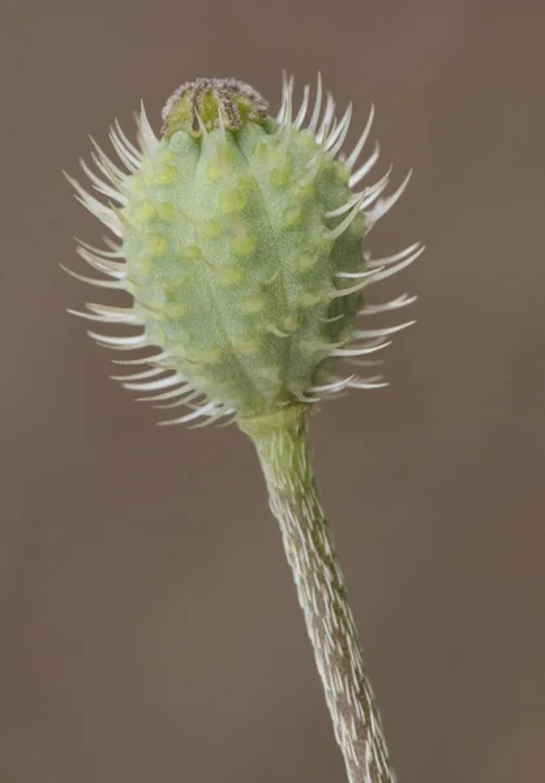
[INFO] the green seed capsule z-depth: 6.0 cm
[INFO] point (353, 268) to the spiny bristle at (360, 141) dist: 0.5 cm
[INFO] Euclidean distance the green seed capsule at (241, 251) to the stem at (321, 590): 1.5 cm
